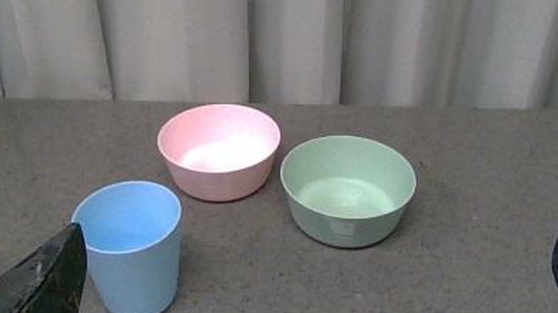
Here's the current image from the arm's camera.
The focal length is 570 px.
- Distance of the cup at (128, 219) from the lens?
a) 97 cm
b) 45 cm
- b) 45 cm
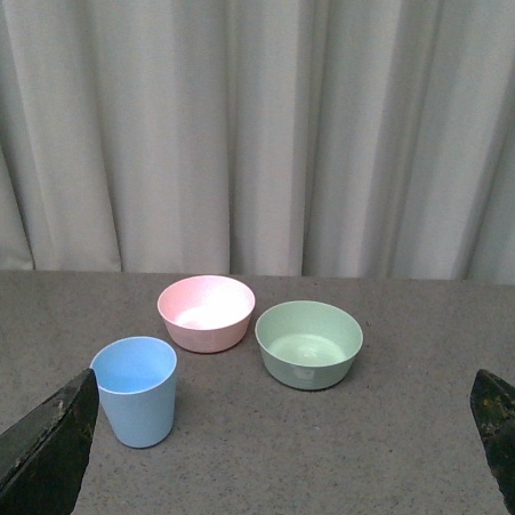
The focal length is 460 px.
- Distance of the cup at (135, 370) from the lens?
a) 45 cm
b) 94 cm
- a) 45 cm
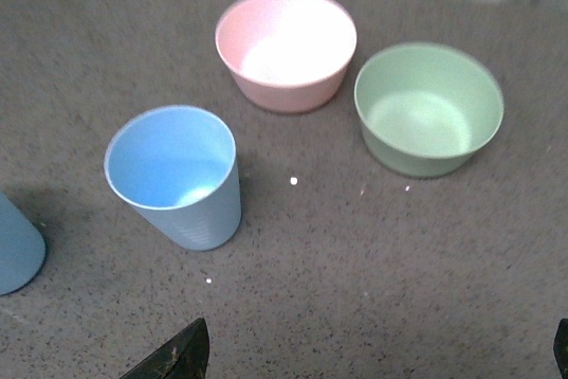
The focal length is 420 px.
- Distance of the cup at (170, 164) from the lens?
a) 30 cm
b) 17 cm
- a) 30 cm
